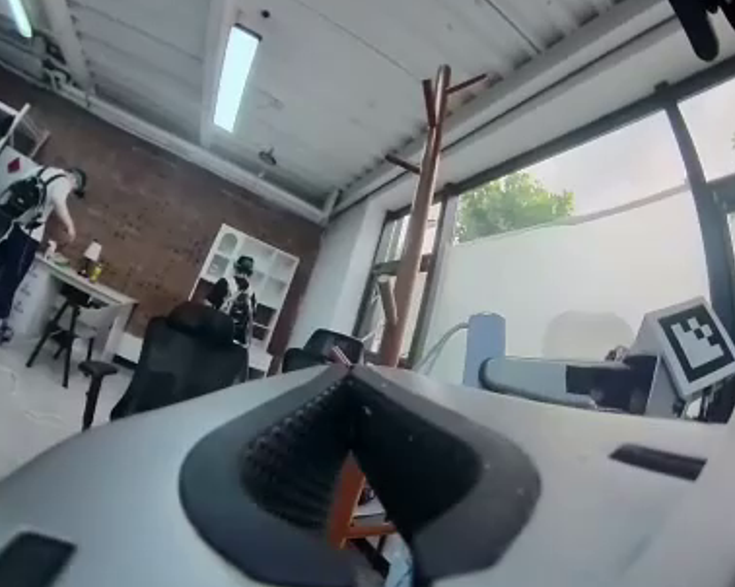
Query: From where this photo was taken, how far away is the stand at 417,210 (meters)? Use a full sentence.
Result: The camera is separated from the stand at 417,210 by 0.477 m.
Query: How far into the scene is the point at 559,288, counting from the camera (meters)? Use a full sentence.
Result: In this image, the depth of the point at 559,288 is roughly 1.477 m.
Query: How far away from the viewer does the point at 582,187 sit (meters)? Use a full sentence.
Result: The depth of the point at 582,187 is 1.441 m.
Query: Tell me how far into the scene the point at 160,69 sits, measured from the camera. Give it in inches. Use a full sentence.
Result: The point at 160,69 sits 77.1 in from the camera.
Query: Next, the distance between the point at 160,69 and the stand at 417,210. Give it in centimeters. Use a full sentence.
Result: The segment joining the point at 160,69 and the stand at 417,210 has a length of 330.7 cm.
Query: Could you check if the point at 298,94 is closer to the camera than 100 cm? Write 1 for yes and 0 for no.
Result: 0
